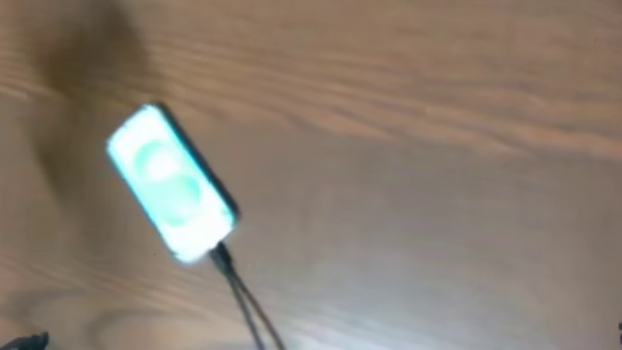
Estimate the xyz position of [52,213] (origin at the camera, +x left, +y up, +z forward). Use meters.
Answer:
(0.263, -0.039, 0.594)

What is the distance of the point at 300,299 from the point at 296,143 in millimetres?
134

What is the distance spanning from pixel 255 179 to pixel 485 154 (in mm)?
200

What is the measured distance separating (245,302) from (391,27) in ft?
0.891

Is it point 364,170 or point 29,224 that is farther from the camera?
point 29,224

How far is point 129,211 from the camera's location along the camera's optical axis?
0.563m

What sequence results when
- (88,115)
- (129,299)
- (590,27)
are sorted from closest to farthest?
1. (590,27)
2. (129,299)
3. (88,115)

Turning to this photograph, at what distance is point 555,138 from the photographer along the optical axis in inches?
17.49

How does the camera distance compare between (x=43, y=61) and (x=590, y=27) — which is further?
(x=43, y=61)

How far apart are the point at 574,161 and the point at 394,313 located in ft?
0.600

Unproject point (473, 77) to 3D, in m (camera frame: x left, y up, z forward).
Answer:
(-0.133, 0.080, 0.471)

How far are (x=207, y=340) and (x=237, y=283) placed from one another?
0.058 metres

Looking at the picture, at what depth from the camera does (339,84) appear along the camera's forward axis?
0.509 metres

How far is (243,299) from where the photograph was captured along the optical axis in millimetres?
513

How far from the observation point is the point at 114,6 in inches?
23.74

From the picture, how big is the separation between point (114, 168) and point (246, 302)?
192 millimetres

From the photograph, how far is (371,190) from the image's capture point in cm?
48.7

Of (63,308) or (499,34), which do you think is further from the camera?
(63,308)

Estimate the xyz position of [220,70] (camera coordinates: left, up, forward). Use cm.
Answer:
(8.7, 10.0, 55.1)

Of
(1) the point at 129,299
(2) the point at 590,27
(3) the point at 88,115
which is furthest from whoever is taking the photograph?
(3) the point at 88,115

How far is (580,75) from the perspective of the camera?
0.444 meters

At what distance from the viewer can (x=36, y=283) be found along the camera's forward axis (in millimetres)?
589

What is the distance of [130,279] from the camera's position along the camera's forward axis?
0.552 metres
